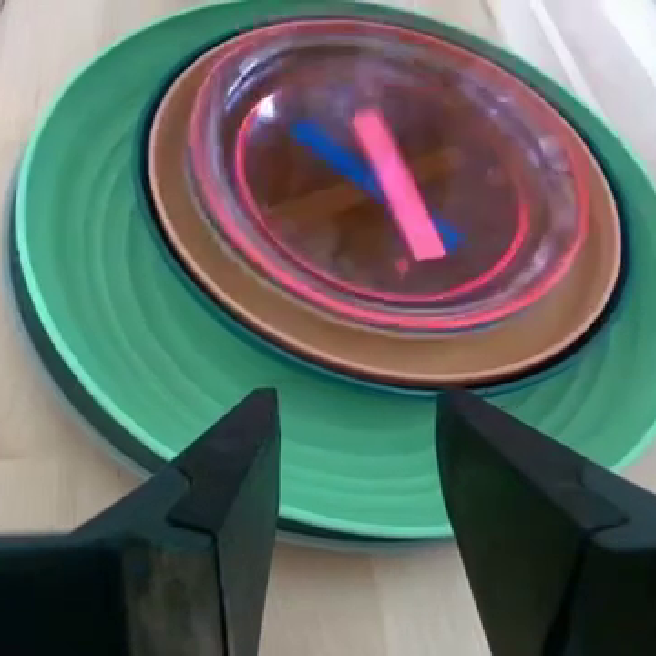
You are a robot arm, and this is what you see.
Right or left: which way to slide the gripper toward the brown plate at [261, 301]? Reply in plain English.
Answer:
With respect to the fingers, the brown plate at [261, 301] is located on the left.
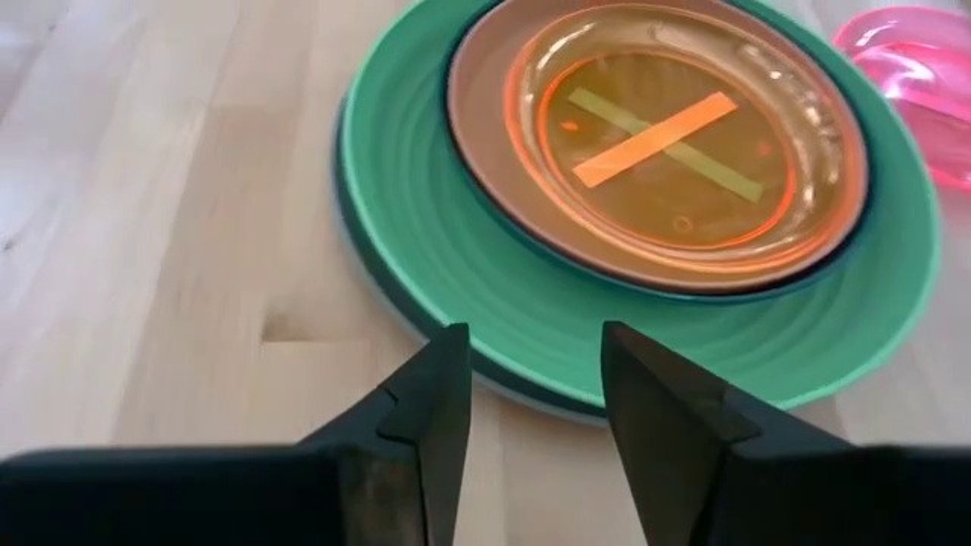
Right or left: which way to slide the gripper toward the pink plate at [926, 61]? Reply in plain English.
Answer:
With respect to the fingers, the pink plate at [926, 61] is located on the right.
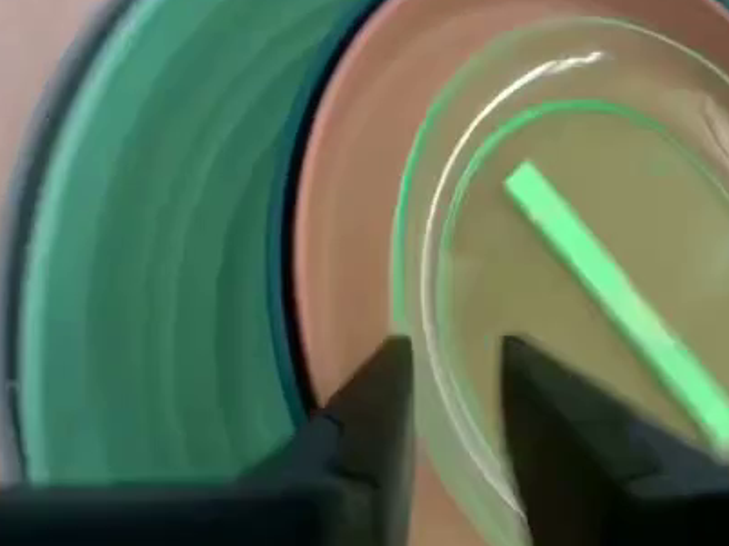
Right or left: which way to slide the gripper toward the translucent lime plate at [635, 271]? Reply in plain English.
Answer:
With respect to the fingers, the translucent lime plate at [635, 271] is located on the right.
